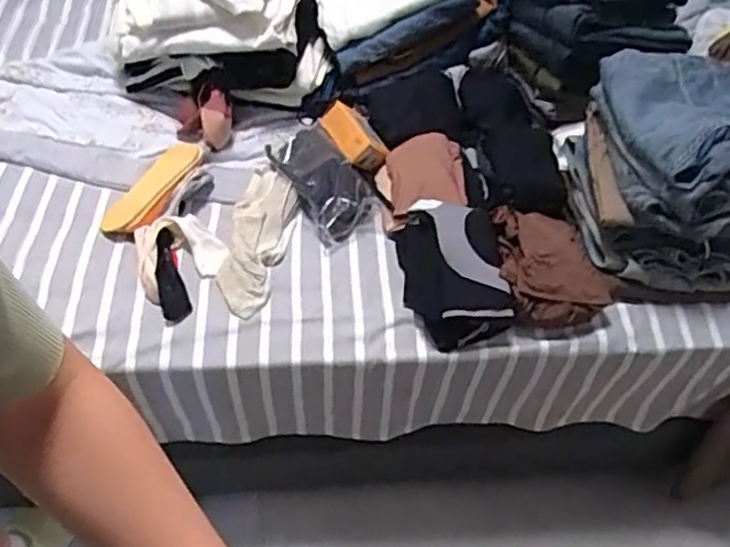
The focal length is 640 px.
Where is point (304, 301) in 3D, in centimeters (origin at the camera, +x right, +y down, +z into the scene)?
(-8.8, 4.1, 93.5)

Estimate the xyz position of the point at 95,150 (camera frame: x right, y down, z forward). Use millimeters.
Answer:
(-461, -210, 1089)

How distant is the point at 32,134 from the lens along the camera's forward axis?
1095 mm

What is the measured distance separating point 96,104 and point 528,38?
2.556ft

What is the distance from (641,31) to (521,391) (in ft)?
1.951

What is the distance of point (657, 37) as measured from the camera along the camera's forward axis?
1.028m

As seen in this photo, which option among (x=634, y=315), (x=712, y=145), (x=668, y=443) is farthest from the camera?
(x=668, y=443)

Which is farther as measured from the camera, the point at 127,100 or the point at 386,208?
the point at 127,100

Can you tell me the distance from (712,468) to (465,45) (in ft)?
3.150

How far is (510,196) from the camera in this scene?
1.026m

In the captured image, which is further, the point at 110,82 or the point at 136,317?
the point at 110,82

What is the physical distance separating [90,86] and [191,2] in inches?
11.10

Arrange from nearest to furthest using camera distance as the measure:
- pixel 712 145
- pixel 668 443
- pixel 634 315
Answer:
1. pixel 712 145
2. pixel 634 315
3. pixel 668 443

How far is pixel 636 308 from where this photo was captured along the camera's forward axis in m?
0.967

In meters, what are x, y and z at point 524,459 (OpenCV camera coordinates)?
(0.282, 0.329, 1.139)

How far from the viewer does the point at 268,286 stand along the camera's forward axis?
929 mm

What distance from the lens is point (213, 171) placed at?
1.065 meters

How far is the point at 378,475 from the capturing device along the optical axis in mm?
1173

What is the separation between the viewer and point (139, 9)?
3.451ft

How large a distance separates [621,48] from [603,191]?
8.88 inches

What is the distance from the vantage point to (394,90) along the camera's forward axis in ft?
3.934

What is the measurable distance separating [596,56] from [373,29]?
381 millimetres
